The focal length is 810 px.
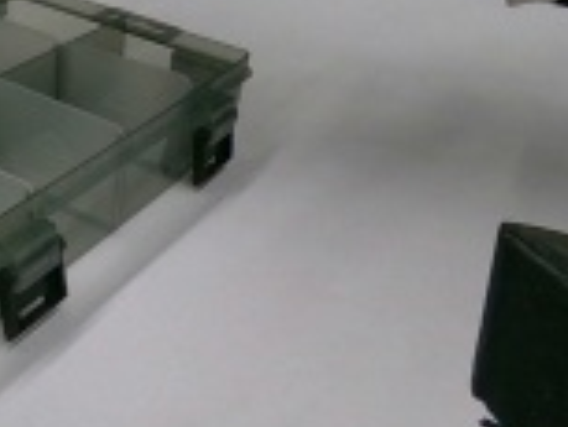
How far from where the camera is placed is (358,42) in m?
0.504

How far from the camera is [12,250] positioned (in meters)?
0.223

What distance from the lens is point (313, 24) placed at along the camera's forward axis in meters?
0.521

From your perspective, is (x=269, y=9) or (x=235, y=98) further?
(x=269, y=9)

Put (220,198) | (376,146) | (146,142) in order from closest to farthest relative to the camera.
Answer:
(146,142)
(220,198)
(376,146)

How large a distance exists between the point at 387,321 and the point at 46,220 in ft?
0.394

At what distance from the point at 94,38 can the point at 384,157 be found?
141 mm

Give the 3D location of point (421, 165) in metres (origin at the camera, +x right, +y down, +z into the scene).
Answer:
(0.059, -0.021, 0.384)

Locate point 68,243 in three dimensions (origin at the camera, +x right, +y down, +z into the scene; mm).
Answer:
(-72, 10, 263)

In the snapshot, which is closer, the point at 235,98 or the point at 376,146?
the point at 235,98

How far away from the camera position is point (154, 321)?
0.257 meters

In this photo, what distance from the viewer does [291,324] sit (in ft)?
0.884

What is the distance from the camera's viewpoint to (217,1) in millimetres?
529

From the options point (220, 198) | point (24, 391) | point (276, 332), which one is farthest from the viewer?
point (220, 198)

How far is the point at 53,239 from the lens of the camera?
23.5cm

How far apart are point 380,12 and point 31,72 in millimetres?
298

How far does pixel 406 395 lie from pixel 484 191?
146 mm

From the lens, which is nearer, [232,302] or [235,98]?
[232,302]

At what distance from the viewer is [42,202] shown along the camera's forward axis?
23.4 centimetres

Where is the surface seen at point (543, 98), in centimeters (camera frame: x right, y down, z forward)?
(13.7, -6.1, 47.9)

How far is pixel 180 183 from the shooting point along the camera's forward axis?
331 mm

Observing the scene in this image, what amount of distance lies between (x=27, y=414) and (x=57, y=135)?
0.112 meters

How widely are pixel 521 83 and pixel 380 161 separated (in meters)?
0.150
